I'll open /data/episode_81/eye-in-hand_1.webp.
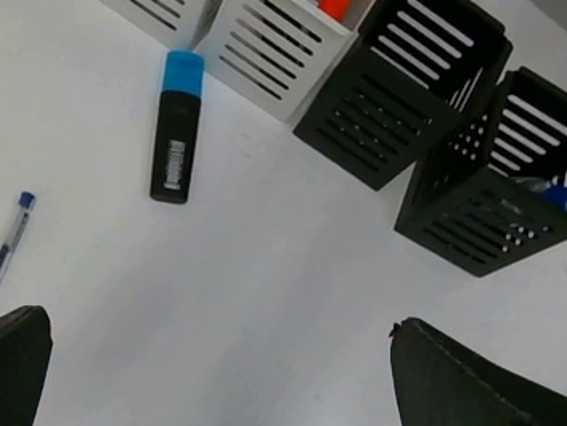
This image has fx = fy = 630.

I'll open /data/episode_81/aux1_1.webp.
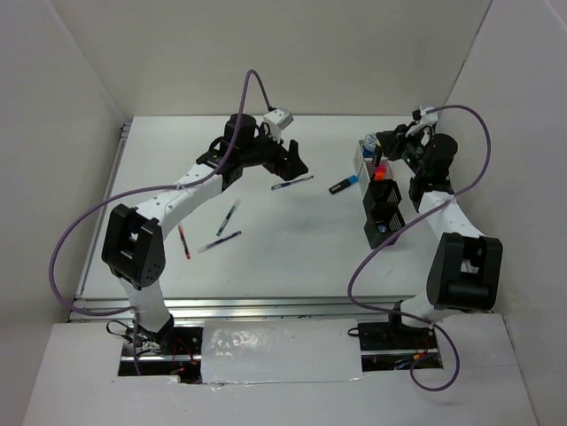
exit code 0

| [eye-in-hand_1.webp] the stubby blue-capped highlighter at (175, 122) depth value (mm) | 403 |
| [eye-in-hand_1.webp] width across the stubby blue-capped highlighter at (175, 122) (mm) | 27 |
